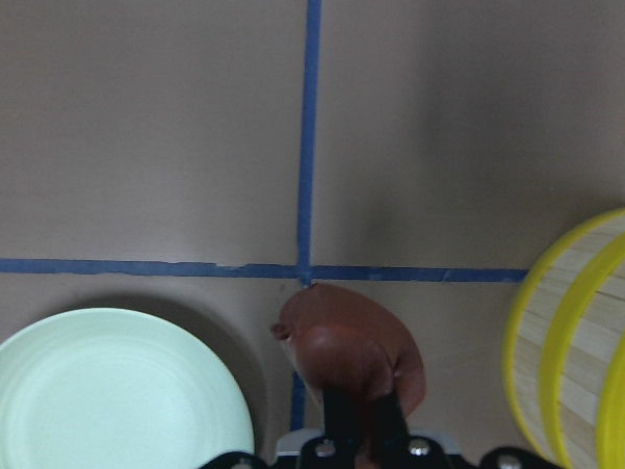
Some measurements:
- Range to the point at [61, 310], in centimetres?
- roughly 34.2 centimetres
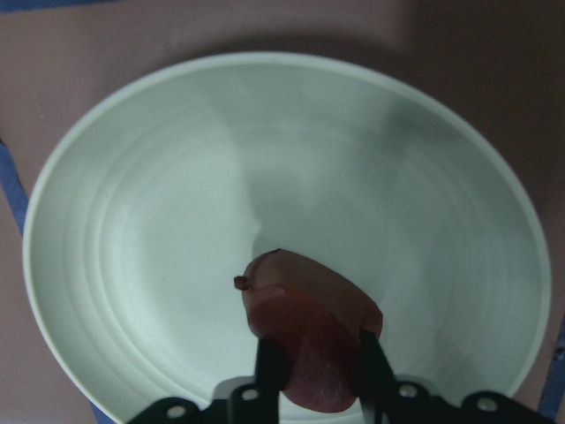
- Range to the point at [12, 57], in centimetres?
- roughly 16.3 centimetres
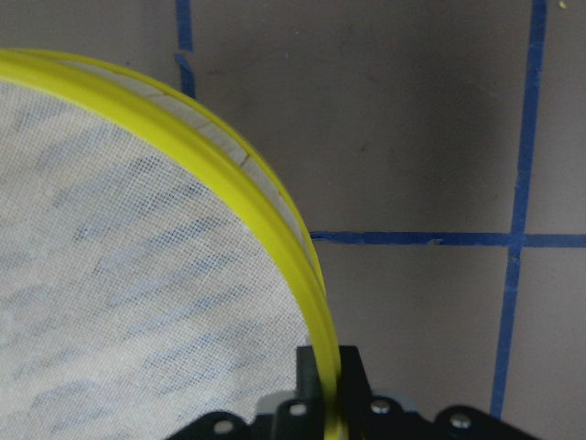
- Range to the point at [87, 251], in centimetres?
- roughly 17.3 centimetres
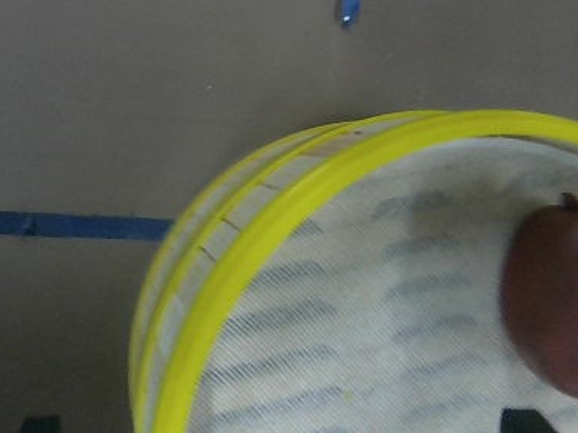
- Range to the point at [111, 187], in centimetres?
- roughly 31.2 centimetres
